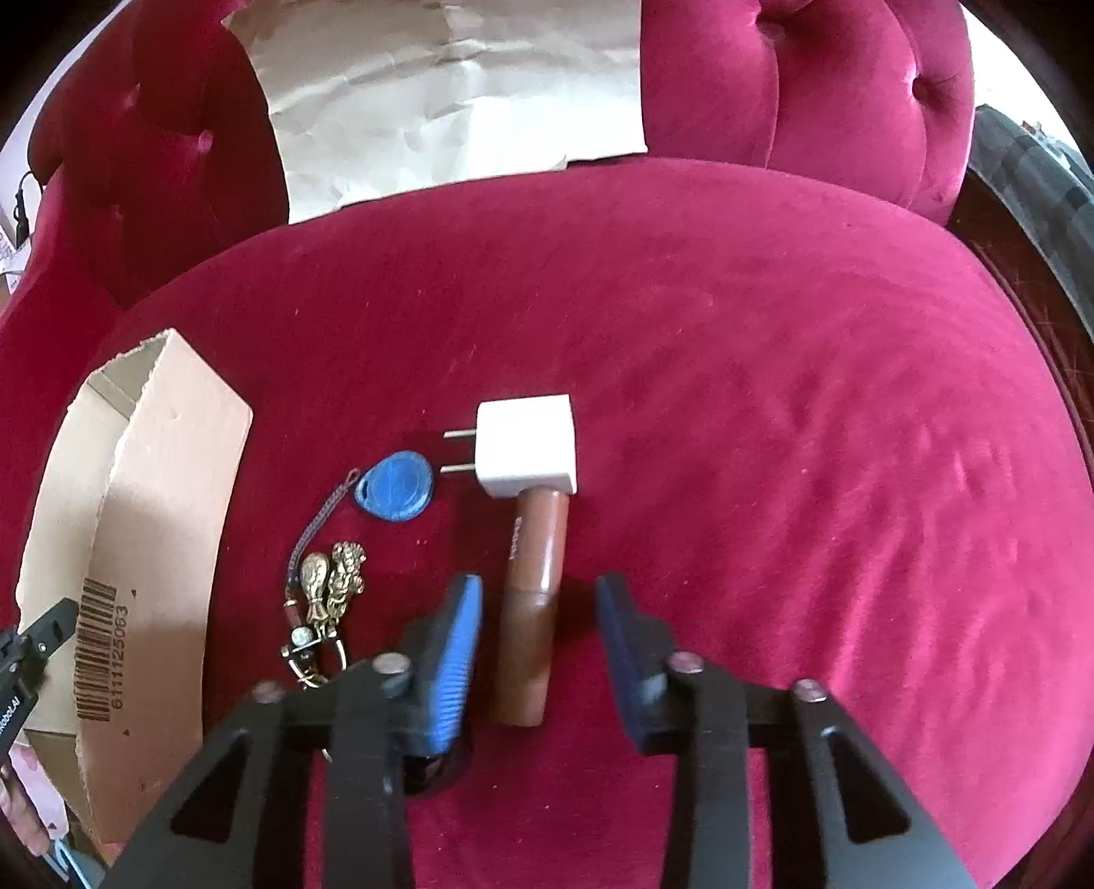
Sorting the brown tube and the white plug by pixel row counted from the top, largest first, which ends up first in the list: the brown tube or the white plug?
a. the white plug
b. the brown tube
b.
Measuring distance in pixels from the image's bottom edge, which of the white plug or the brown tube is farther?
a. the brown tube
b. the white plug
b.
